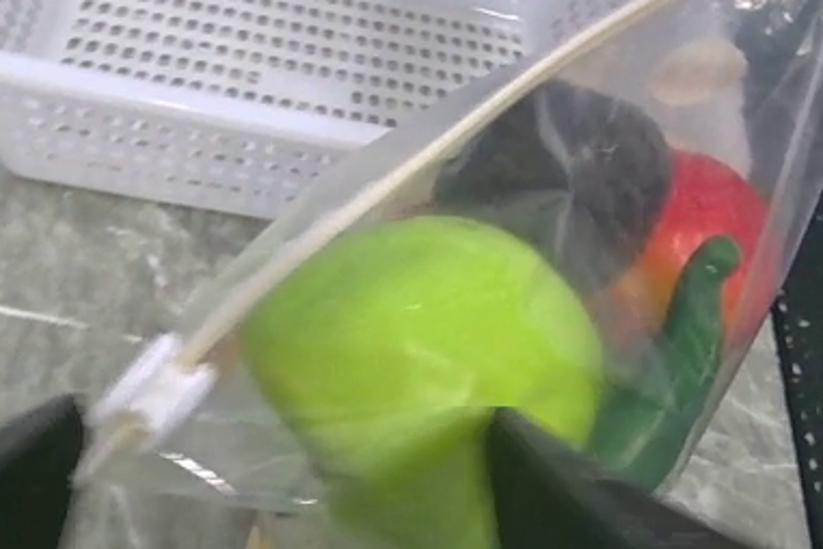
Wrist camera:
Prompt: Relative to the green pepper near x=646, y=422, is the smooth lime apple near x=426, y=320 up or down in the image?
Response: up

Prompt: As seen in the frame, on which horizontal side of the green pepper near x=646, y=422 are the fingertips?
Response: left

Prompt: Please indicate whether the gripper jaws are to the right or left of the smooth lime apple near x=426, y=320 in the image.
Response: left

